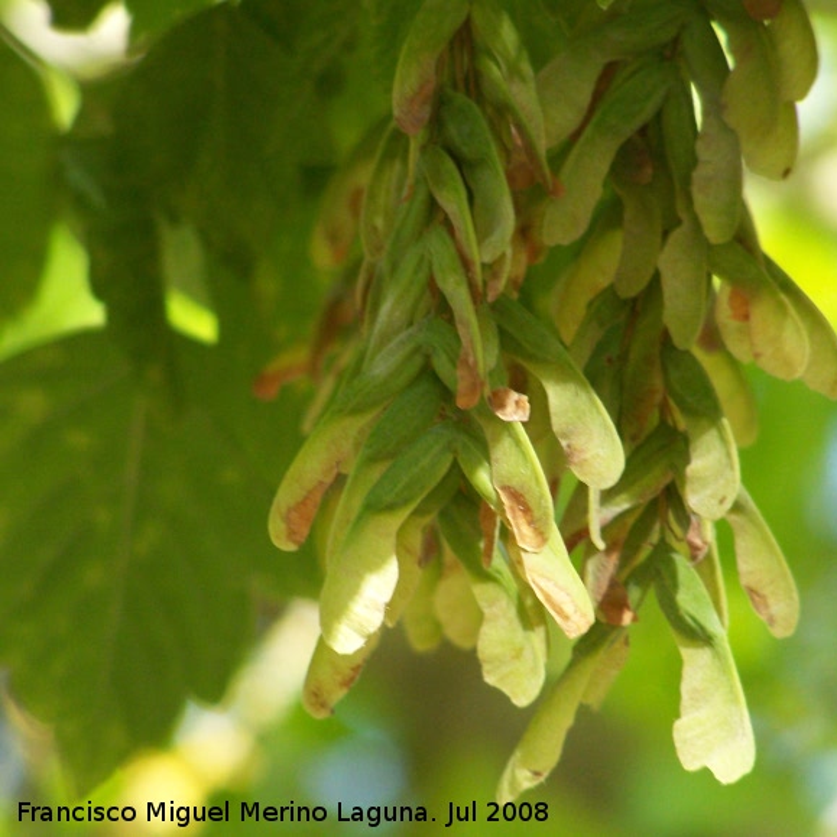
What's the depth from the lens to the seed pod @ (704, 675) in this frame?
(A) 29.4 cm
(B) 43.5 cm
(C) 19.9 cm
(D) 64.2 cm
(A)
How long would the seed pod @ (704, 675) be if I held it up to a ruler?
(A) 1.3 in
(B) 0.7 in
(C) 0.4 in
(A)
